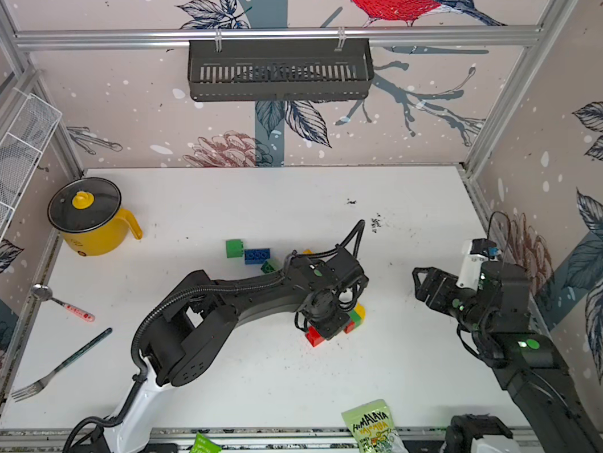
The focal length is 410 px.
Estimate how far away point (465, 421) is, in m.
0.676
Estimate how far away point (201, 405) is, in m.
0.835
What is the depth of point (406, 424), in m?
0.794
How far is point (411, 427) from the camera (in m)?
0.806
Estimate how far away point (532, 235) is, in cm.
99.4
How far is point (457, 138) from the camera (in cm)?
120.2
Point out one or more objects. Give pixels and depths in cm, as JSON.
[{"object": "large green snack bag", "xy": [371, 424], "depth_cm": 78.4}, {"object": "black hanging wire basket", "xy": [219, 69], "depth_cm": 95.5}, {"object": "yellow pot with black lid", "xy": [88, 213], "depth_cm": 100.8}, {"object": "white wire mesh basket", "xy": [7, 173], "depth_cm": 94.9}]
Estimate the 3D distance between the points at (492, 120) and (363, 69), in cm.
45.3
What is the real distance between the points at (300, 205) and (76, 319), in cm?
62.8
